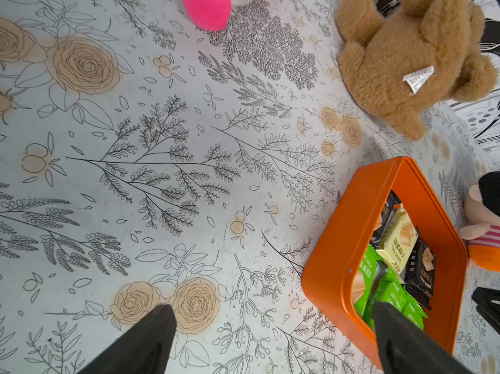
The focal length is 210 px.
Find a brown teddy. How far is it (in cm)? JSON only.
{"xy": [412, 65], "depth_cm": 23.7}
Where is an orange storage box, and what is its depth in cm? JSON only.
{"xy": [332, 263], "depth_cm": 20.2}
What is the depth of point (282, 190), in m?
0.226
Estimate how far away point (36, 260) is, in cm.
12.8
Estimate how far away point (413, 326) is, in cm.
7.5
